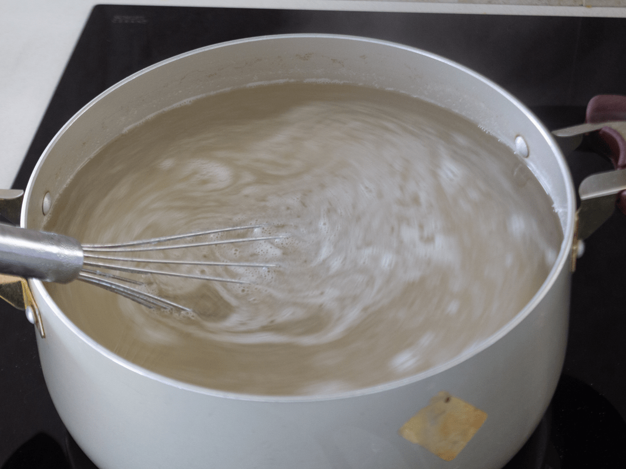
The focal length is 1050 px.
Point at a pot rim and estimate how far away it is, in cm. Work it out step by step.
Location: (358, 392)
Edges: (33, 278), (574, 219)
Size in the image = √((574 - 33)² + (278 - 219)²) = 544 px
Real size ≈ 21.7 cm
Distance from the camera = focal length · real size / size in the image = 1050 · 21.7 / 544 = 41.9 cm
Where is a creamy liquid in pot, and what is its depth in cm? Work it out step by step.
Location: (344, 252)
Edges: (44, 228), (559, 231)
Size in the image = √((559 - 44)² + (231 - 228)²) = 515 px
Real size ≈ 27.2 cm
Distance from the camera = focal length · real size / size in the image = 1050 · 27.2 / 515 = 55.5 cm
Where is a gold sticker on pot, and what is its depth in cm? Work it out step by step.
Location: (443, 425)
Edges: (401, 436), (485, 414)
Size in the image = √((485 - 401)² + (436 - 414)²) = 87 px
Real size ≈ 3.4 cm
Distance from the camera = focal length · real size / size in the image = 1050 · 3.4 / 87 = 41.0 cm
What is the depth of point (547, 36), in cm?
71.9
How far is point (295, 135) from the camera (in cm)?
61.8
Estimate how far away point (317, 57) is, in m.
0.600
